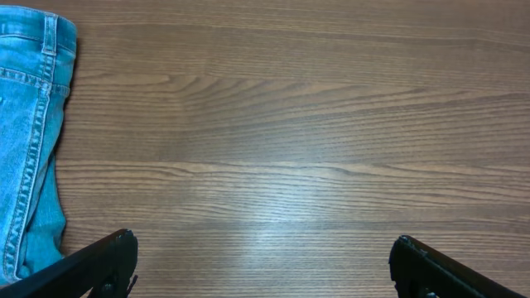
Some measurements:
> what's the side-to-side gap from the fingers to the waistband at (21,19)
Left: 275 mm.
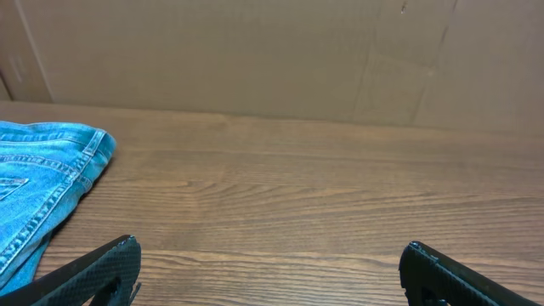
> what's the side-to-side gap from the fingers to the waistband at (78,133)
Left: 265 mm.
